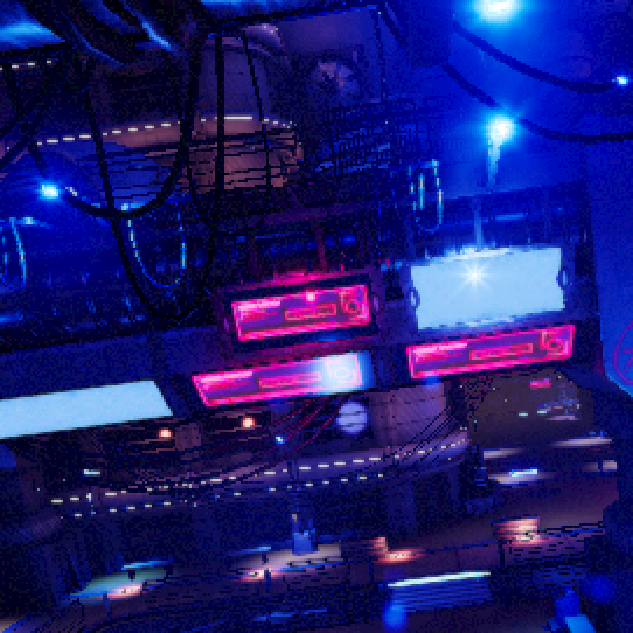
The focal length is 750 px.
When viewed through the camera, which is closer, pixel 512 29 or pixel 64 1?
pixel 64 1

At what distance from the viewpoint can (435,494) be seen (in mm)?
38511

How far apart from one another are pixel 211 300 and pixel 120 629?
18669 mm

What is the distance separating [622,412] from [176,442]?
83.9 feet

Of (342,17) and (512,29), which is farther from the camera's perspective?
(342,17)

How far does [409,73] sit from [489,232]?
32543mm

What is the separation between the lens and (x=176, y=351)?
17.7m

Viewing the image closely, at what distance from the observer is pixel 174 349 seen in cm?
1770

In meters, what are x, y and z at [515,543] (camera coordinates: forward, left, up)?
(31.93, -9.02, -10.27)

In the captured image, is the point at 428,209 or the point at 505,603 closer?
the point at 428,209

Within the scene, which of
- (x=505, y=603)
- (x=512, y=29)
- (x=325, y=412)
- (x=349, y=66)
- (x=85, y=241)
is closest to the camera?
(x=85, y=241)

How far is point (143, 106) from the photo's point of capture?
141ft

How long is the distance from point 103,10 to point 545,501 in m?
40.7

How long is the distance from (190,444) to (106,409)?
20596 mm

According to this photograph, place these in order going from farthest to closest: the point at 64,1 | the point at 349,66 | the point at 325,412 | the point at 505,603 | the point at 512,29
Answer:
the point at 349,66, the point at 325,412, the point at 512,29, the point at 505,603, the point at 64,1

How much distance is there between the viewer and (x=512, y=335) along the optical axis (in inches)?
668

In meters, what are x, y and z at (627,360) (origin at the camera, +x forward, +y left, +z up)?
(16.06, -6.91, -0.99)

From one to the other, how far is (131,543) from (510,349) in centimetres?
2843

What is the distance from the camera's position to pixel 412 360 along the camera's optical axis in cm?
1750

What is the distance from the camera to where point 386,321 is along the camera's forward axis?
16.8 meters

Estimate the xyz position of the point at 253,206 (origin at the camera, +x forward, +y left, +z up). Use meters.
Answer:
(17.44, 1.25, 2.18)

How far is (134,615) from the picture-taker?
30.6 metres

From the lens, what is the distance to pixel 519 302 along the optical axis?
647 inches
